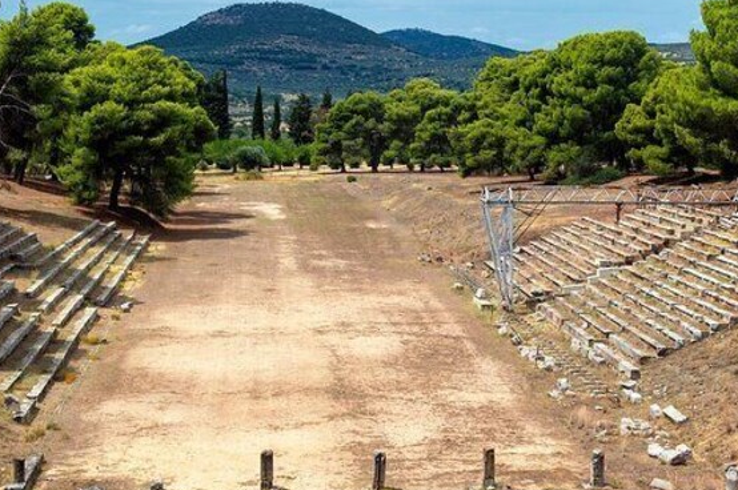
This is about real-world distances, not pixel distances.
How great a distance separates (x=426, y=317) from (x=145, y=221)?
99.1 feet

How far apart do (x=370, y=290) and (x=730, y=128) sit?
64.7 feet

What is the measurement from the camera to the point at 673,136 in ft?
208

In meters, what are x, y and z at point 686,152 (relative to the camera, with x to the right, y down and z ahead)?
(17.26, -5.03, 62.98)

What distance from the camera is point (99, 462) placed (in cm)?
2376

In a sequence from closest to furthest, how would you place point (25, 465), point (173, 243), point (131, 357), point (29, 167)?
point (25, 465)
point (131, 357)
point (173, 243)
point (29, 167)

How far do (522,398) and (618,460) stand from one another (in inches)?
218

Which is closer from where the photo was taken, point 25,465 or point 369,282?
point 25,465

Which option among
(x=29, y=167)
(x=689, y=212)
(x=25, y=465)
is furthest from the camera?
(x=29, y=167)

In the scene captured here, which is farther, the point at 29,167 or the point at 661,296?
the point at 29,167

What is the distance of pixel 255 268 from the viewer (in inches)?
2076

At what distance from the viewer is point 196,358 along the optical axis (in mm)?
33957

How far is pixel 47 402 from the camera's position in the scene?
28253 mm

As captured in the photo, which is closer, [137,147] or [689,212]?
[689,212]

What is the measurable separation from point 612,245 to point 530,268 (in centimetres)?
398

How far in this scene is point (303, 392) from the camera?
99.2ft

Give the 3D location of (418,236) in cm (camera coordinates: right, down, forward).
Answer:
(284, -49, 6599)

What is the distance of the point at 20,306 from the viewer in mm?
36688

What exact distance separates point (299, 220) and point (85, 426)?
4809cm

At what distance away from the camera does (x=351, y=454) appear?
24.7 metres

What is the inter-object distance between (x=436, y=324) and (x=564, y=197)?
27.3 feet

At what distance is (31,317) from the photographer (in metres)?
35.5

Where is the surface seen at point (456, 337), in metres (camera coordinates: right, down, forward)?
(2.82, 2.99, 37.48)
